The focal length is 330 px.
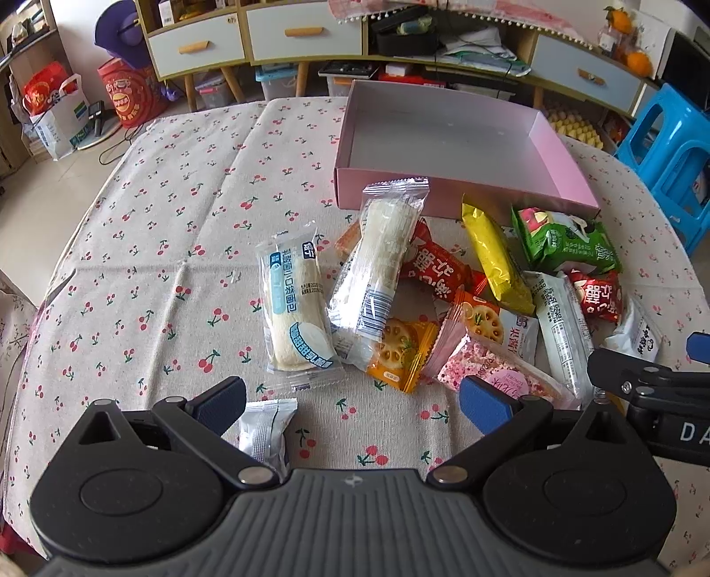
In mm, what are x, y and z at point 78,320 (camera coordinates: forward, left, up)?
(234, 260, -17)

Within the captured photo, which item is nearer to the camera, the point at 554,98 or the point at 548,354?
the point at 548,354

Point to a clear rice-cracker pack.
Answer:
[382, 262]

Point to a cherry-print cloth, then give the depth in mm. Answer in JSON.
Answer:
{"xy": [155, 249], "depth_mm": 272}

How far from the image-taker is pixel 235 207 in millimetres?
292

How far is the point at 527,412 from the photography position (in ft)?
0.276

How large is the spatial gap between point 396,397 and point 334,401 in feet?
0.128

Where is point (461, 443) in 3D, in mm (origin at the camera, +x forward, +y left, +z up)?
(187, -69, -89)

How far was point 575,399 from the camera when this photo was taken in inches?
6.57

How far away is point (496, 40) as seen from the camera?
749mm

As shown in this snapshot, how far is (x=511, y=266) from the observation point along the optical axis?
207 mm

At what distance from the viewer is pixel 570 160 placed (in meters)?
0.284

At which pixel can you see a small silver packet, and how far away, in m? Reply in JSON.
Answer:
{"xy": [264, 433], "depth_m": 0.177}

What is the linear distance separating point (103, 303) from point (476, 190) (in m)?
0.346

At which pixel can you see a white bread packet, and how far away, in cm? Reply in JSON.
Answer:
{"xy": [295, 306], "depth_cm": 21.2}

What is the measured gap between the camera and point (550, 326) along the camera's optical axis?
20.8 cm

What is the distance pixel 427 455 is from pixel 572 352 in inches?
4.65

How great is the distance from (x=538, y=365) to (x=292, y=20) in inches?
43.21

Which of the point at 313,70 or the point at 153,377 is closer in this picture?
the point at 153,377

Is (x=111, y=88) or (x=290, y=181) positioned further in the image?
(x=111, y=88)

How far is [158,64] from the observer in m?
0.816

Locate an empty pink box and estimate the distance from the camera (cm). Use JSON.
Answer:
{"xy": [573, 178], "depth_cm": 28.3}
